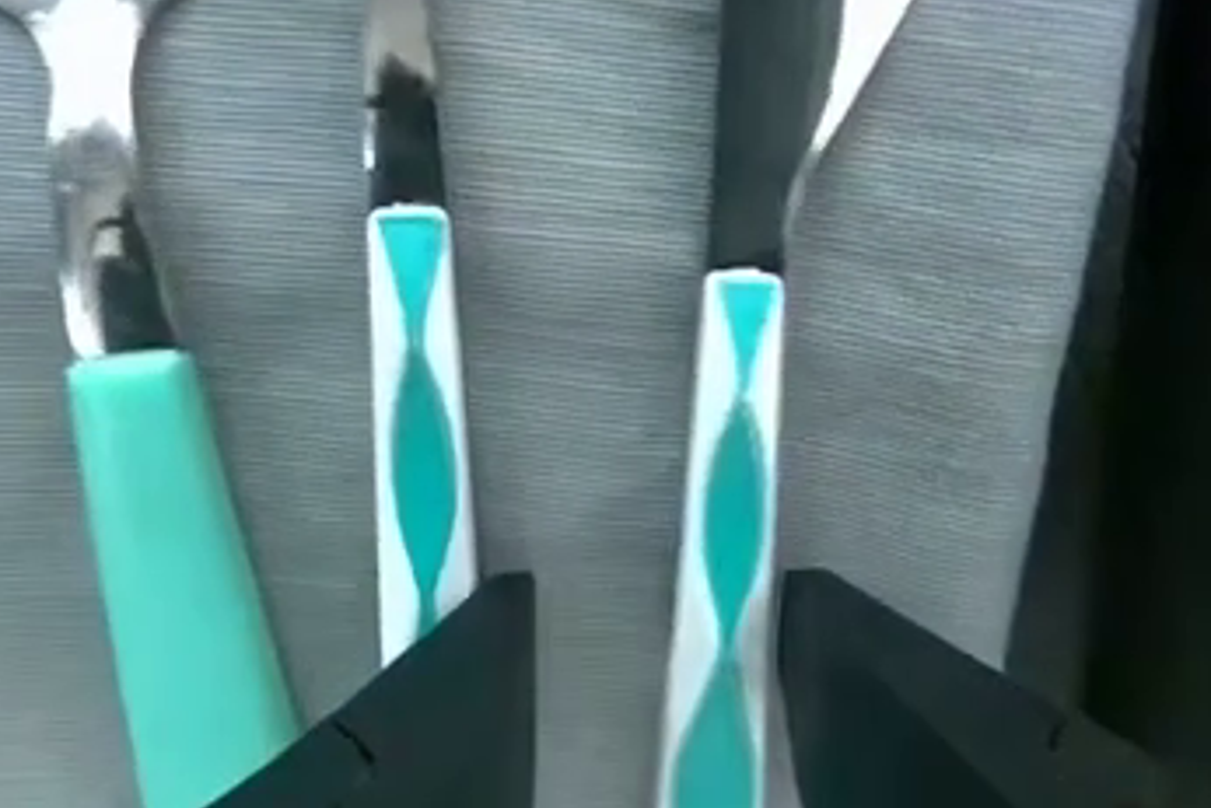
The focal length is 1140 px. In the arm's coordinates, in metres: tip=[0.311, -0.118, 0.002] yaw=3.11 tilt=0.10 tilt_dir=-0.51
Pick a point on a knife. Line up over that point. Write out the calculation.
Knife: pixel (729, 515)
Spot straight below the gripper: (682, 638)
Error right in the picture ≈ 0.005 m
Error up in the picture ≈ 0.013 m
Picture right, in the arm's axes = (cos(yaw), sin(yaw)) = (cos(3.11), sin(3.11)) = (-1.000, 0.032)
Picture up, in the arm's axes = (-sin(yaw), cos(yaw)) = (-0.032, -1.000)
Move = error right * picture right + error up * picture up = 0.005 * (-1.000, 0.032) + 0.013 * (-0.032, -1.000) = (-0.005, -0.013) m
Target = tip + move = (0.311, -0.118) + (-0.005, -0.013) = (0.306, -0.131) m
Distance to move = sqrt((-0.005)^2 + (-0.013)^2) = 0.014 m
Lined up before the move (within 0.02 m)? 0.014 < 0.02, so yes
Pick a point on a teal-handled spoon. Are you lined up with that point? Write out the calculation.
Teal-handled spoon: pixel (145, 547)
Spot straight below the gripper: (682, 638)
Error right in the picture ≈ -0.049 m
Error up in the picture ≈ 0.010 m
Picture right, in the arm's axes = (cos(yaw), sin(yaw)) = (cos(3.11), sin(3.11)) = (-1.000, 0.032)
Picture up, in the arm's axes = (-sin(yaw), cos(yaw)) = (-0.032, -1.000)
Move = error right * picture right + error up * picture up = -0.049 * (-1.000, 0.032) + 0.010 * (-0.032, -1.000) = (0.049, -0.012) m
Target = tip + move = (0.311, -0.118) + (0.049, -0.012) = (0.360, -0.130) m
Distance to move = sqrt(0.049^2 + (-0.012)^2) = 0.050 m
Lined up (within 0.02 m)? 0.050 >= 0.02, so no
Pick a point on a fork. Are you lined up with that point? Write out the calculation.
Fork: pixel (407, 372)
Spot straight below the gripper: (682, 638)
Error right in the picture ≈ -0.025 m
Error up in the picture ≈ 0.026 m
Picture right, in the arm's axes = (cos(yaw), sin(yaw)) = (cos(3.11), sin(3.11)) = (-1.000, 0.032)
Picture up, in the arm's axes = (-sin(yaw), cos(yaw)) = (-0.032, -1.000)
Move = error right * picture right + error up * picture up = -0.025 * (-1.000, 0.032) + 0.026 * (-0.032, -1.000) = (0.024, -0.027) m
Target = tip + move = (0.311, -0.118) + (0.024, -0.027) = (0.335, -0.145) m
Distance to move = sqrt(0.024^2 + (-0.027)^2) = 0.036 m
Lined up (within 0.02 m)? 0.036 >= 0.02, so no
